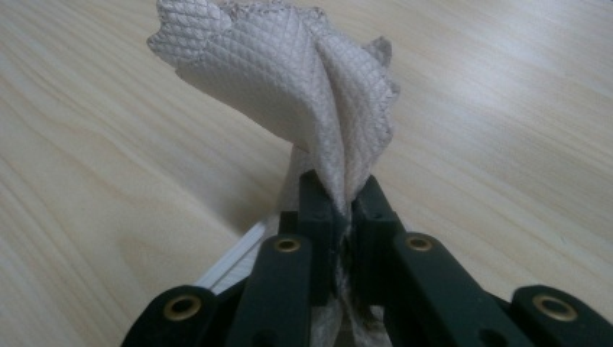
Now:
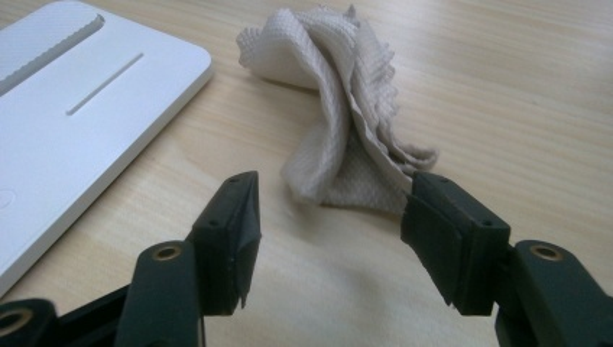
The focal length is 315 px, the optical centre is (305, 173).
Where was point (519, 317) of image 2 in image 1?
on the gripper
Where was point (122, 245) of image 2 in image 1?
out of view
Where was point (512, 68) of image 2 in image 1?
out of view
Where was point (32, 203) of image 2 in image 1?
out of view
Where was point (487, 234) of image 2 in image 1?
on the gripper
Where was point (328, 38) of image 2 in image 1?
moved
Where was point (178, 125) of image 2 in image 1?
out of view
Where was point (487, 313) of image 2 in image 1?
on the gripper
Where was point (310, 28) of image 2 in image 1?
moved
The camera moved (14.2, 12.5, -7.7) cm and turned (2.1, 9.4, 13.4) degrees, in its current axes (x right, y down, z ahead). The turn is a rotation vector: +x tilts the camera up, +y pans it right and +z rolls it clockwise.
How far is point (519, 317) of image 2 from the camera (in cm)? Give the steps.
Same point in image 1: it moves with the camera, so can't triangulate
Depth by eye ≈ 6.1 cm
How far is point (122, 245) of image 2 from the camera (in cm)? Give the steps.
Same point in image 1: out of view, so can't triangulate
Depth by eye ≈ 13.8 cm
